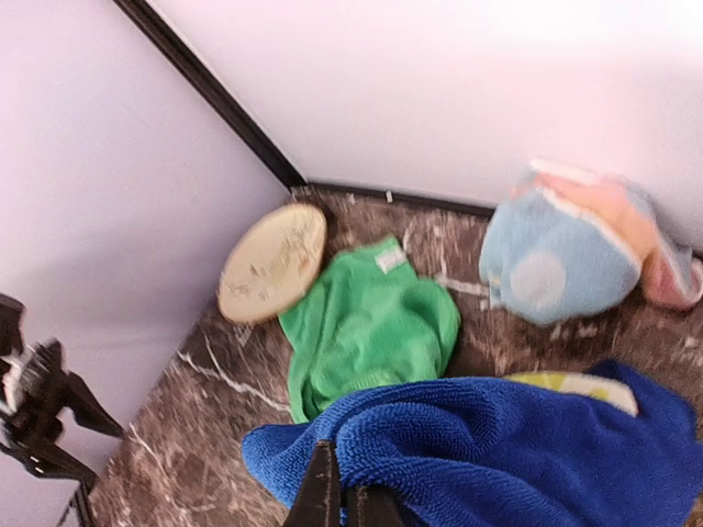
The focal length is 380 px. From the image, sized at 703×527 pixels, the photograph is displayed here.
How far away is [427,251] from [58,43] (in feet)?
1.977

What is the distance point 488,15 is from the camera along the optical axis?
0.737 feet

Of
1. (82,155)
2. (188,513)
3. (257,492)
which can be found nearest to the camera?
(257,492)

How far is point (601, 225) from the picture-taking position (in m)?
0.236

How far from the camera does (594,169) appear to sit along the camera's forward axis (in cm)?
27.5

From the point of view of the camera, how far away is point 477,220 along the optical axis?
1.325 feet

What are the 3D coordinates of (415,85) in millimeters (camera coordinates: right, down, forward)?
(73, -176, 336)

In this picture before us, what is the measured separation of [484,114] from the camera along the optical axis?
0.314 meters

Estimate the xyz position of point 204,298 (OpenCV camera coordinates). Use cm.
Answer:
(-24.4, 6.0, 64.2)

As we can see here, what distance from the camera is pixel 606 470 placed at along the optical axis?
172 millimetres

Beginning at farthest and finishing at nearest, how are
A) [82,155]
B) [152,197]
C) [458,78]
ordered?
[152,197], [82,155], [458,78]

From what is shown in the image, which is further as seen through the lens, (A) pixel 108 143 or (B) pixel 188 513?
(A) pixel 108 143

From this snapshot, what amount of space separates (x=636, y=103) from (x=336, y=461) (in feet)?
0.975

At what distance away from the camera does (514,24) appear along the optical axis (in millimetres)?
217

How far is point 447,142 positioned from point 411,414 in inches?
13.51

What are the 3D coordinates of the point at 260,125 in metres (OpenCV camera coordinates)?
(-0.137, -0.236, 0.603)

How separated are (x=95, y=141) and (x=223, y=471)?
0.495 meters

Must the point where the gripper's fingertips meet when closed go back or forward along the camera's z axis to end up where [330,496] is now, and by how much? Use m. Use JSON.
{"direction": "back", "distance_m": 0.028}

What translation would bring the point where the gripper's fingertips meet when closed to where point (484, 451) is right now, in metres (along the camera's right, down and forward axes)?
(0.051, 0.015, 0.022)

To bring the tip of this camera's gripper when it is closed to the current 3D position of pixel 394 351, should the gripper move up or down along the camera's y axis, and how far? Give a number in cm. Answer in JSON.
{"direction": "down", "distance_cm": 3.0}

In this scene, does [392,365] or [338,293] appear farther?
[338,293]

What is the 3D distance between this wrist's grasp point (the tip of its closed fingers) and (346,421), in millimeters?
11

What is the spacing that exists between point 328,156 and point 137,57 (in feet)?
1.151

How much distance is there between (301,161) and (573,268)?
0.501 meters

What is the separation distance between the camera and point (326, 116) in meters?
0.476

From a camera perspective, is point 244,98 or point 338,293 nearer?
point 338,293

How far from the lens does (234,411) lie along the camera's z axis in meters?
0.435
